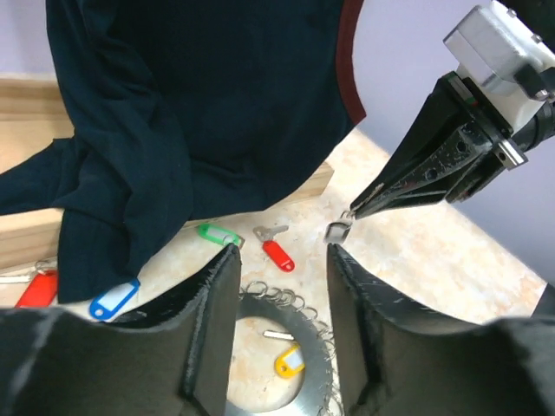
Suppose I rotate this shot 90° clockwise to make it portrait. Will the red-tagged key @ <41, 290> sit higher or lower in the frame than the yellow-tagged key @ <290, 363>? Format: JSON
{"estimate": "higher"}
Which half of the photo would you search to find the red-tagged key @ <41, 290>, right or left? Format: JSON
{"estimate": "left"}
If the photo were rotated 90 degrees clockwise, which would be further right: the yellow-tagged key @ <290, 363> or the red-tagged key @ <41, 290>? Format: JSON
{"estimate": "the red-tagged key"}
